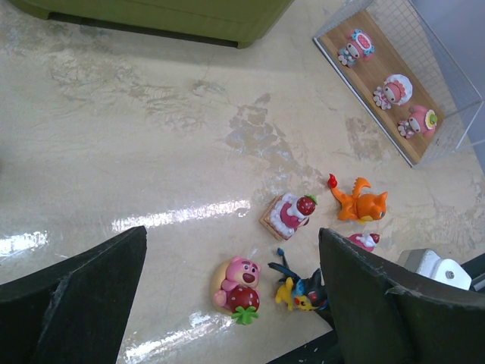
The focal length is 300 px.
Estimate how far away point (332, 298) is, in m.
0.124
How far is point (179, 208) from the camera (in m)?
0.333
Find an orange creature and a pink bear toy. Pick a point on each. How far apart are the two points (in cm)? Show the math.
Orange creature: at (366, 208), depth ≈ 39.8 cm
Pink bear toy: at (421, 121), depth ≈ 49.6 cm
Difference across the image ≈ 19.3 cm
Depth difference = 49.6 - 39.8 = 9.8 cm
Total distance = √(difference across the image² + depth difference²) = √(19.3² + 9.8²) = 21.6 cm
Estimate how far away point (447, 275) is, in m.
0.213
